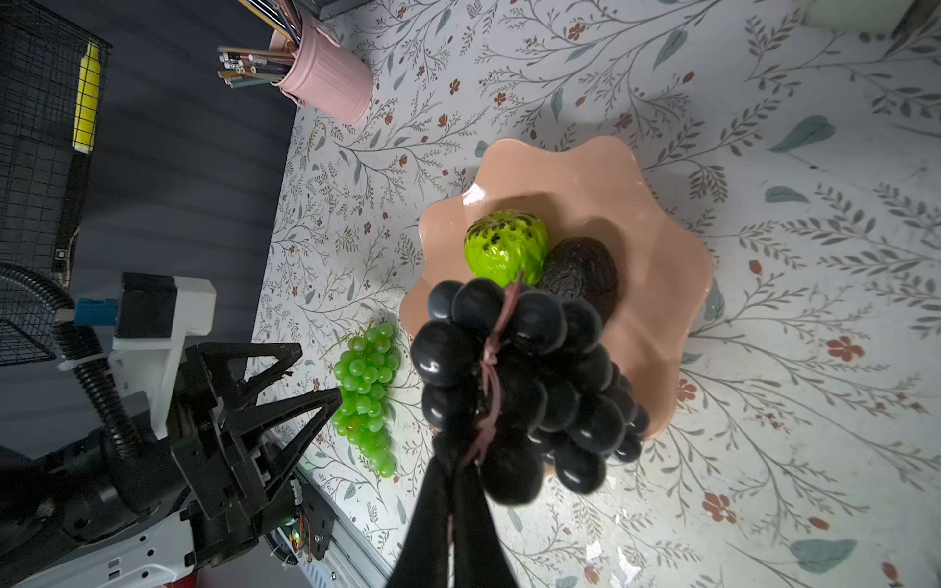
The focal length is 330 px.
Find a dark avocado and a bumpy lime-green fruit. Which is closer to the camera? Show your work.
Dark avocado: pixel (580, 274), depth ≈ 24.1 cm
Bumpy lime-green fruit: pixel (507, 237), depth ≈ 26.6 cm
Comparison: 24.1 < 26.6
Closer: dark avocado
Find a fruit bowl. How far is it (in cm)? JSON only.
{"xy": [583, 188], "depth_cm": 27.2}
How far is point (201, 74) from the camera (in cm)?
55.9
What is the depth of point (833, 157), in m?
0.214
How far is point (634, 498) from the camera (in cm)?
26.4
